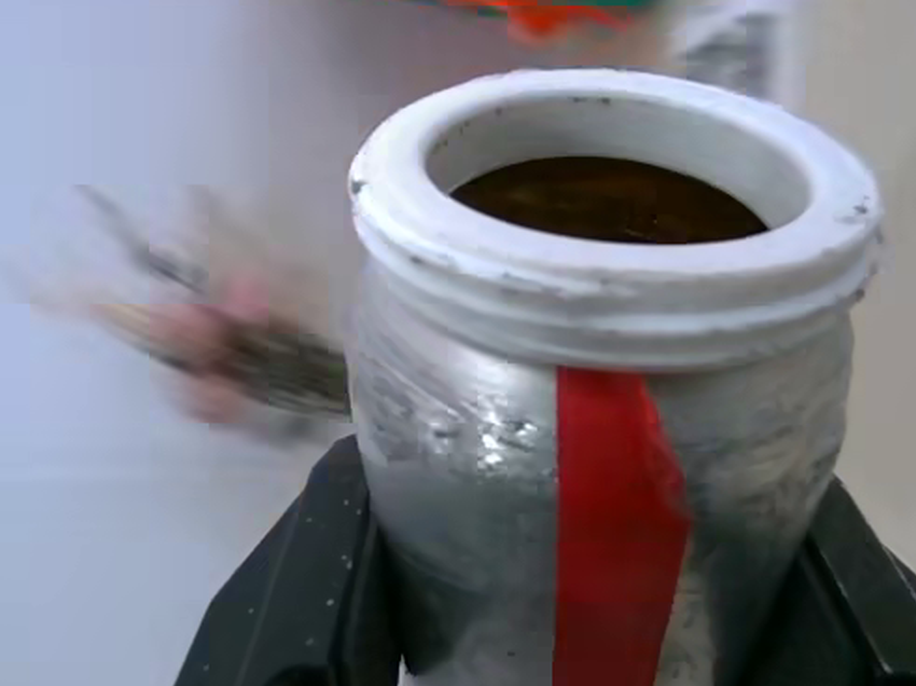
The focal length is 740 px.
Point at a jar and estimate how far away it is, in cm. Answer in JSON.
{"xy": [480, 308], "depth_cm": 5.4}
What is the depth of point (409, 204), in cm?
5.7
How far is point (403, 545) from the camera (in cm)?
6.7
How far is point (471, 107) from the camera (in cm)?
6.6
